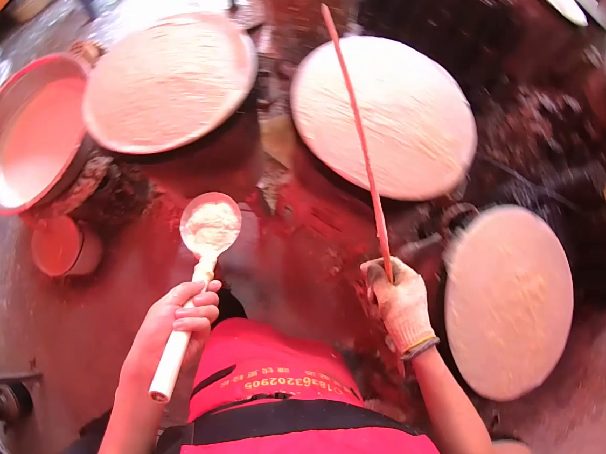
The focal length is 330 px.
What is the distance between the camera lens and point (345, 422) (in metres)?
0.25

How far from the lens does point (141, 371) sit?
0.28 m

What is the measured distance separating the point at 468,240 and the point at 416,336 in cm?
27.5

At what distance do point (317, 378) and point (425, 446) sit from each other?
21.8 cm

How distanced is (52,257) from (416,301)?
132.7cm

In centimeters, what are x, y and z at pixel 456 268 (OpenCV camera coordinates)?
(28.0, 7.0, 55.3)

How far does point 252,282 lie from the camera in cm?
131.2

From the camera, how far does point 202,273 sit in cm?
40.4

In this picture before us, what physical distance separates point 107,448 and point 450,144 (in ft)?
2.45

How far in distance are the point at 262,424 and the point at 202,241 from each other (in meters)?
0.29

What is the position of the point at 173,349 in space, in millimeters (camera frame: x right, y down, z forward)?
(-124, 117, 286)

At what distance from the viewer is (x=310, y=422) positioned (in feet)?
0.80

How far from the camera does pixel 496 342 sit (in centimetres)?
52.7

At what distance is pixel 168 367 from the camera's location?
0.26 meters

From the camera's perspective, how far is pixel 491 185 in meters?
1.33

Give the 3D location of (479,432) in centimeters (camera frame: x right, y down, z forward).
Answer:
(23.7, 25.7, 32.3)

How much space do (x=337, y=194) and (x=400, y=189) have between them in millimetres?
137

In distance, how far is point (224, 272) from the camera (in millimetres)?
1265
